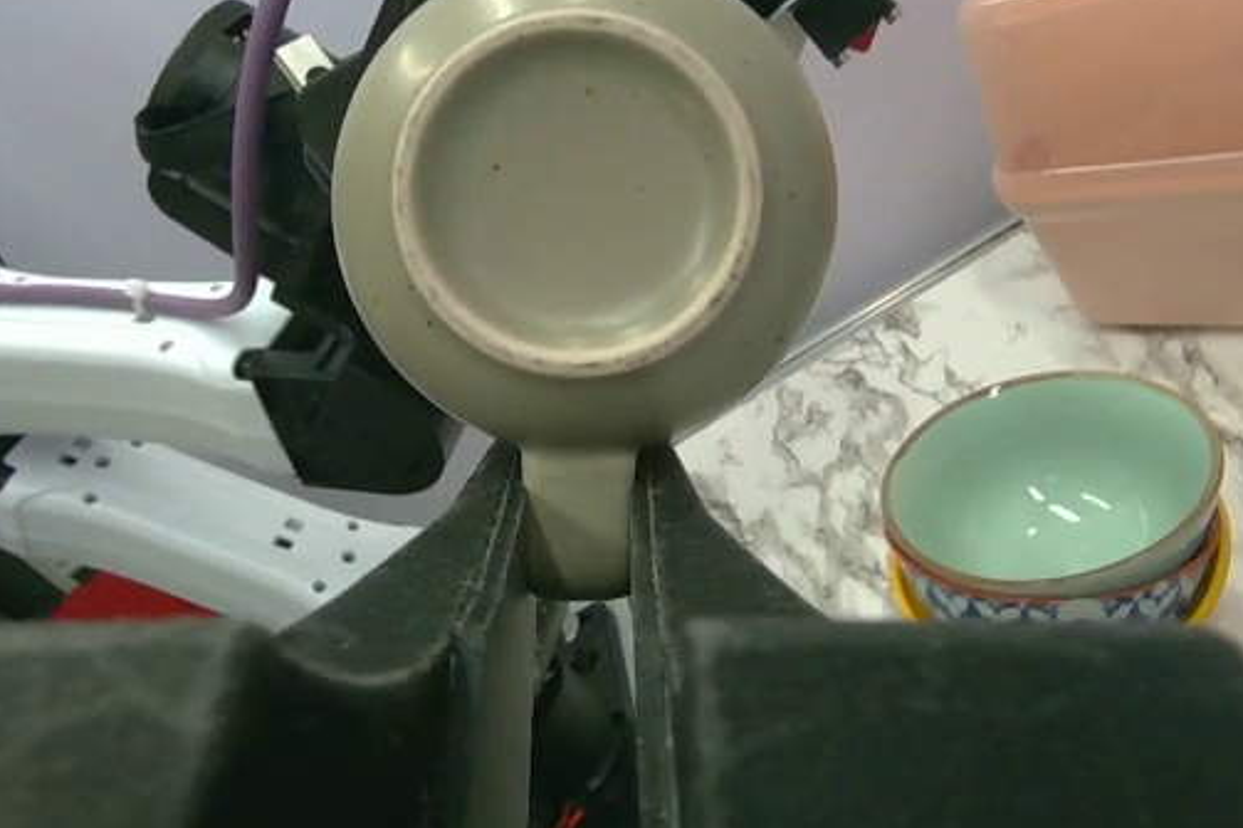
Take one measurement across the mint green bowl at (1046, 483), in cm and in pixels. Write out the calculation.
Actual size ≈ 11.7 cm
Edges: (883, 484), (1219, 484)
Size in pixels = 1219 - 883 = 336 px
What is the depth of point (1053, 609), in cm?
31.6
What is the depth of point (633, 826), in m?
0.460
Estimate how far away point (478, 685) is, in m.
0.073
